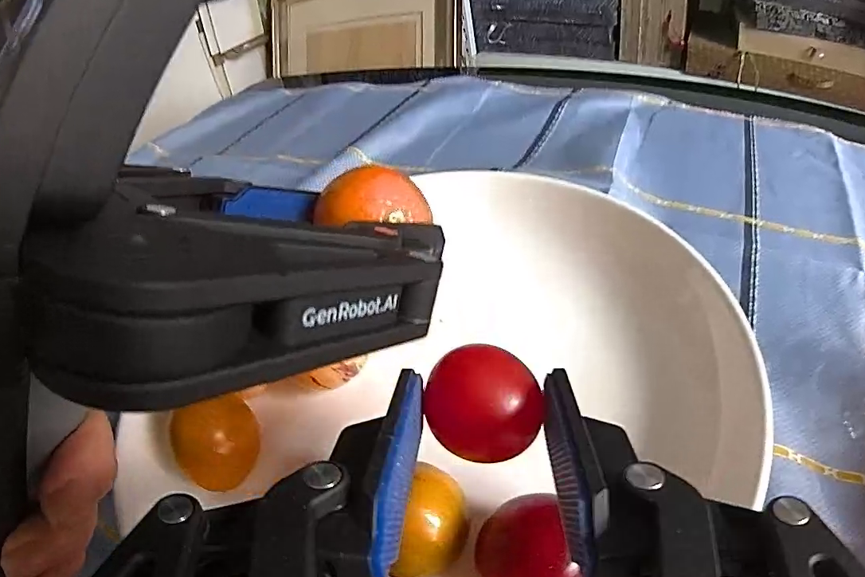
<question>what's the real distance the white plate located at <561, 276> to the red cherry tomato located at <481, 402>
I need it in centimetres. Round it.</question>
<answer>Somewhere around 13 centimetres.</answer>
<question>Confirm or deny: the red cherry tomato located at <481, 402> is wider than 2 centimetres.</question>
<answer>Yep.</answer>
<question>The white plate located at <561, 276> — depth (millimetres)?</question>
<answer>231 millimetres or so.</answer>
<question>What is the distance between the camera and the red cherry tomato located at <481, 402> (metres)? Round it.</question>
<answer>Depth: 0.11 metres.</answer>
